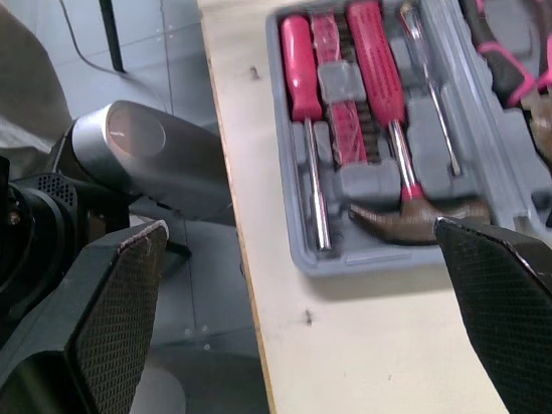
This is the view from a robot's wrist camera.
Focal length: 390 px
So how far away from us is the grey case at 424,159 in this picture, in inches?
9.2
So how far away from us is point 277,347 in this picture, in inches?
8.9
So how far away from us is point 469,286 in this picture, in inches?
3.5
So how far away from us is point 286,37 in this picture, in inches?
11.2
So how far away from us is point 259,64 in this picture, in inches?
11.8
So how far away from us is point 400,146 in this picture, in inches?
9.5
